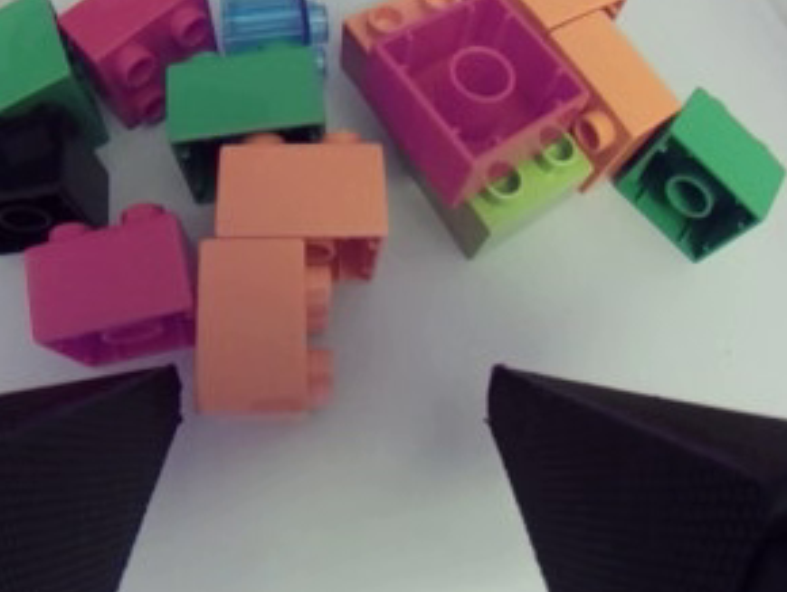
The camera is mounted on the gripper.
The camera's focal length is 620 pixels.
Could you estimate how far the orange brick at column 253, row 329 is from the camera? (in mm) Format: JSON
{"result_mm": 105}

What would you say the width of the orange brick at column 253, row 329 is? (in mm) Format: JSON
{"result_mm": 19}

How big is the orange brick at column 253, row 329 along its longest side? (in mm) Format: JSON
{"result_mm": 30}

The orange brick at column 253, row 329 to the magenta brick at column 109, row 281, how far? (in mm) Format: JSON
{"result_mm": 28}

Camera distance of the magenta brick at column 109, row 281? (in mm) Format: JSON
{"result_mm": 107}

